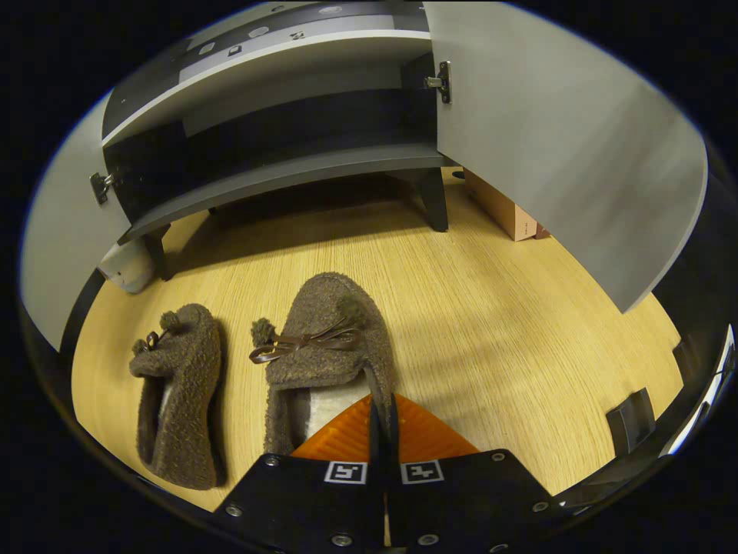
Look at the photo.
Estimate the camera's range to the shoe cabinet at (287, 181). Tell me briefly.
About 24.1 cm from the camera.

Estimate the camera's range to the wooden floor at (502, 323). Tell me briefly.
About 22.0 cm from the camera.

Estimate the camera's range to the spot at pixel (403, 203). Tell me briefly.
About 41.6 cm from the camera.

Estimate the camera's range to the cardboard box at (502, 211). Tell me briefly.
About 32.3 cm from the camera.

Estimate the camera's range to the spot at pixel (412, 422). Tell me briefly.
About 10.0 cm from the camera.

